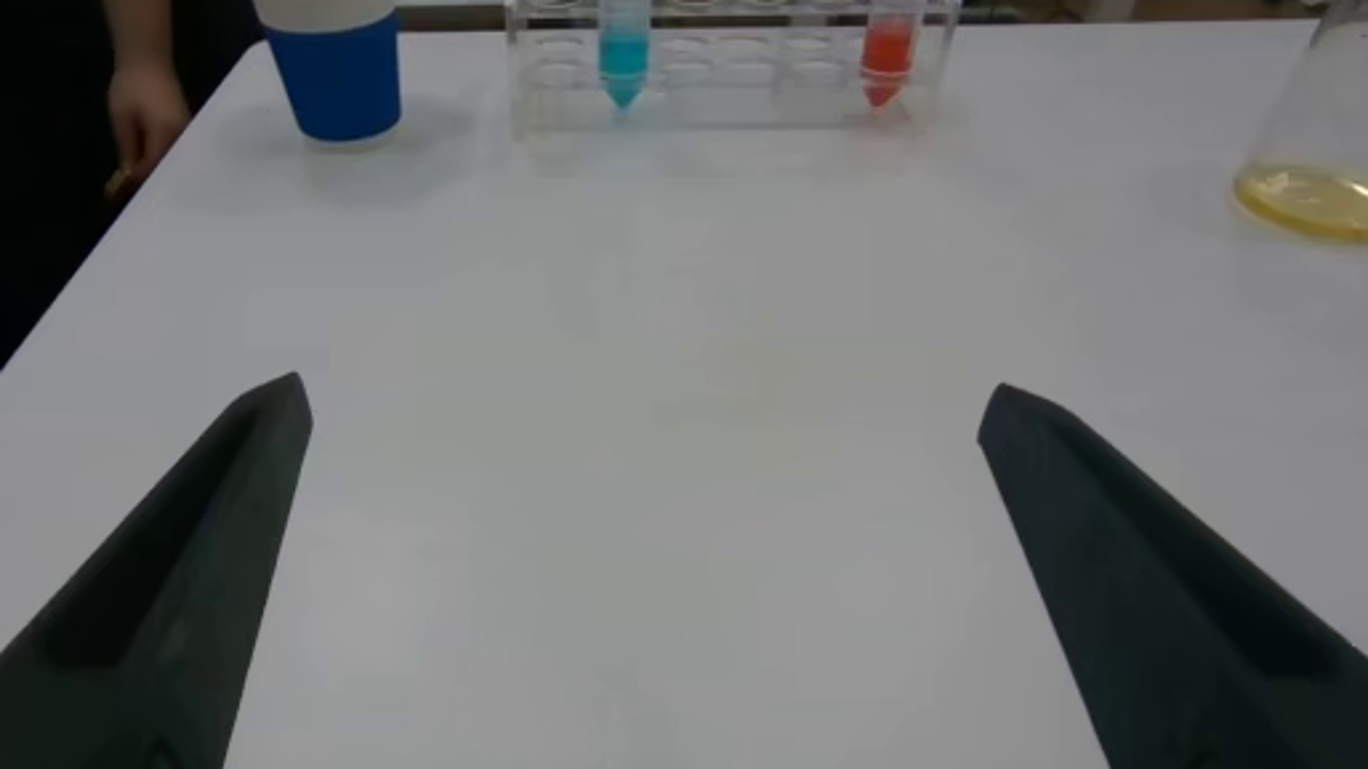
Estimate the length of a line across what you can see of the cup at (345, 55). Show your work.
True size ≈ 6.1 cm
Edges: (276, 58), (395, 53)
Apparent size = √((395 - 276)² + (58 - 53)²) = 119 px
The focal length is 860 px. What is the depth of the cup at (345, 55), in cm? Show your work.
Depth = focal length × true size / apparent size = 860 × 6.1 / 119 = 44.1 cm
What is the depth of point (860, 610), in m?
0.262
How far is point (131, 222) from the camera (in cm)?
43.0
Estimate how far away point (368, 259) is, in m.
0.403
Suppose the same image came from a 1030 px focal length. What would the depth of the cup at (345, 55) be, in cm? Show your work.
Depth = focal length × true size / apparent size = 1030 × 6.1 / 119 = 52.8 cm
